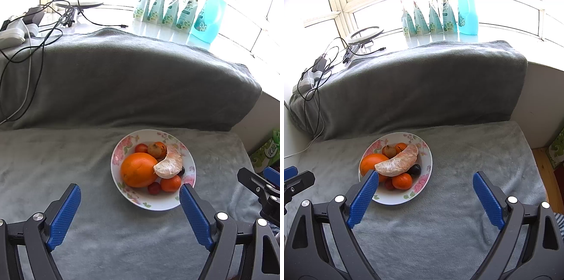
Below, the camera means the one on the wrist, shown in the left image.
Tell me how far into the scene the blanket-covered backrest at [113, 79] sits, measured from the camera.
(A) 14.6 centimetres
(B) 28.9 centimetres
(B)
Find the depth of the floral white bowl at [119, 153].
(A) 4.7 centimetres
(B) 8.8 centimetres
(C) 16.4 centimetres
(D) 30.6 centimetres
(D)
What margin of depth does the point at [243, 99] have over the brown fruit at [155, 149]?
(A) 3.4 centimetres
(B) 1.7 centimetres
(C) 6.8 centimetres
(D) 13.6 centimetres
(C)
distance camera the small mandarin at [170, 183]
(A) 16.6 centimetres
(B) 10.1 centimetres
(C) 6.1 centimetres
(D) 27.3 centimetres
(D)
Range to the peeled pomelo segment at [169, 164]?
(A) 53.4 centimetres
(B) 26.8 centimetres
(B)
Checking: how far is the point at [67, 98] from my camera right now?
(A) 30.2 centimetres
(B) 8.2 centimetres
(C) 57.9 centimetres
(D) 15.7 centimetres
(A)
